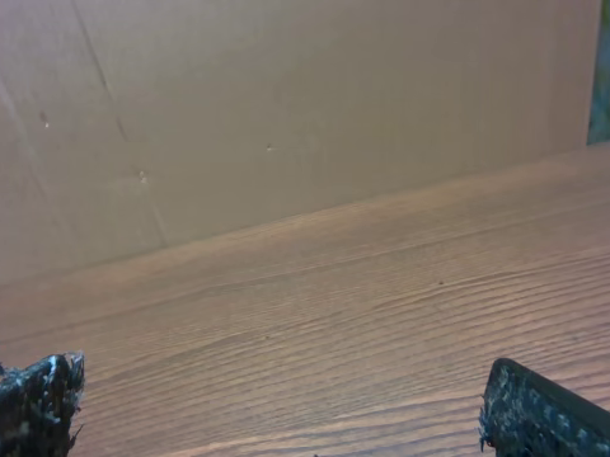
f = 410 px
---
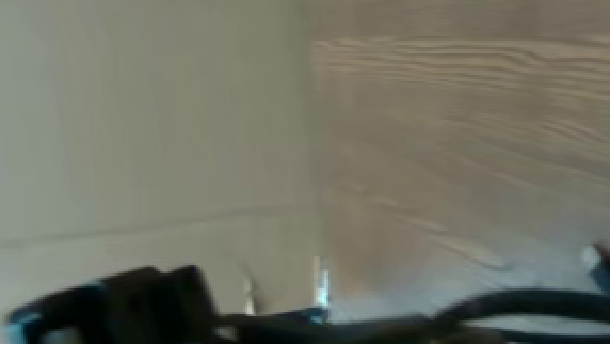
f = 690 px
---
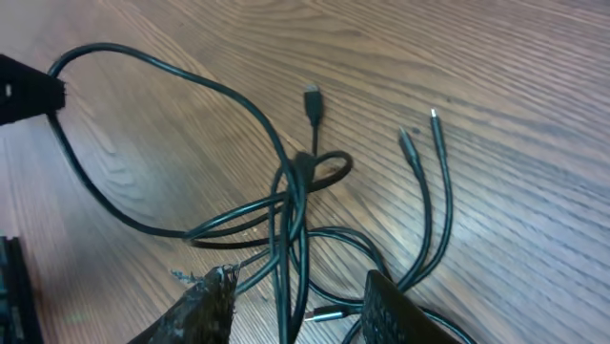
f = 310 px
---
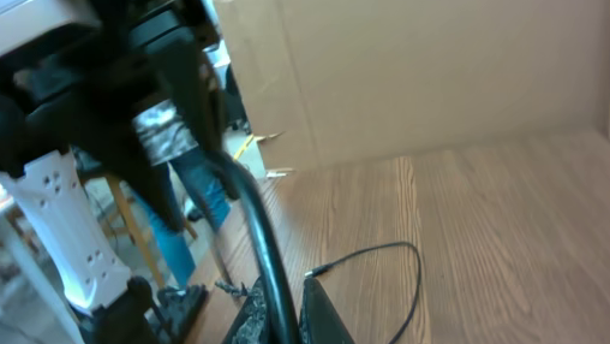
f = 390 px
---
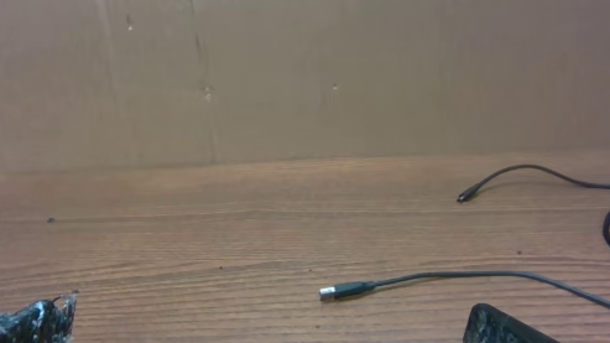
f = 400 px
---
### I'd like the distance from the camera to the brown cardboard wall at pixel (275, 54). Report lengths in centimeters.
57.8 cm

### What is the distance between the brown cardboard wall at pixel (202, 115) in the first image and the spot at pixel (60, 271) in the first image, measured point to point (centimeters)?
35.1 cm

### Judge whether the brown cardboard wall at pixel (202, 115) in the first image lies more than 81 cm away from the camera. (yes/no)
no

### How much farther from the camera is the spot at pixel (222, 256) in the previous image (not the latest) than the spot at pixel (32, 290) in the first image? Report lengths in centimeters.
13.7 cm

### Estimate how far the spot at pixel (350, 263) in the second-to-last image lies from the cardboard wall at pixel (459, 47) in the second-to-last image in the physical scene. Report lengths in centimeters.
50.9 cm

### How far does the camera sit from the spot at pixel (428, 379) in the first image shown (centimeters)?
31.6 cm

